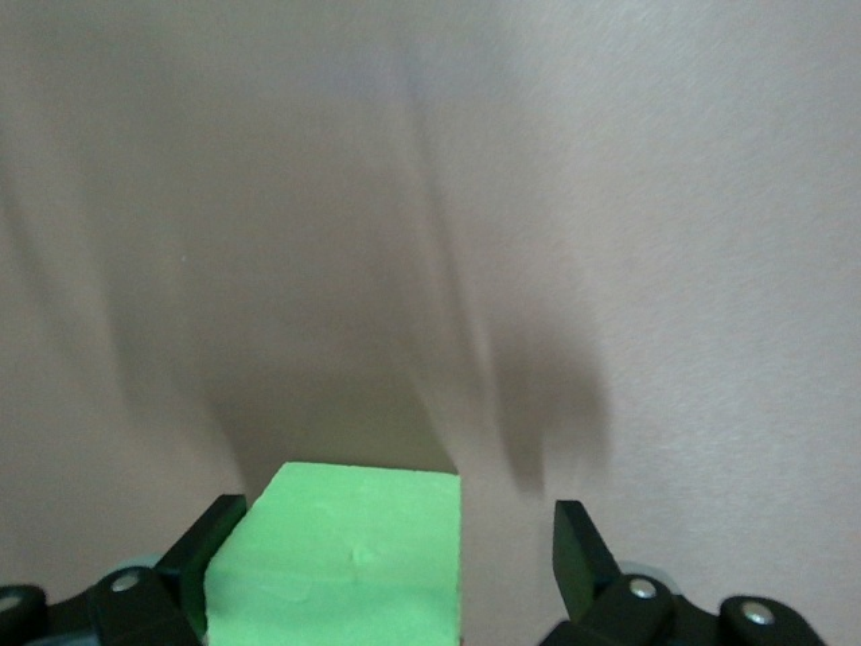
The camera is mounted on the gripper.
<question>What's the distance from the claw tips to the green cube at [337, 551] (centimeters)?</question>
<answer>4.0 centimeters in a straight line.</answer>
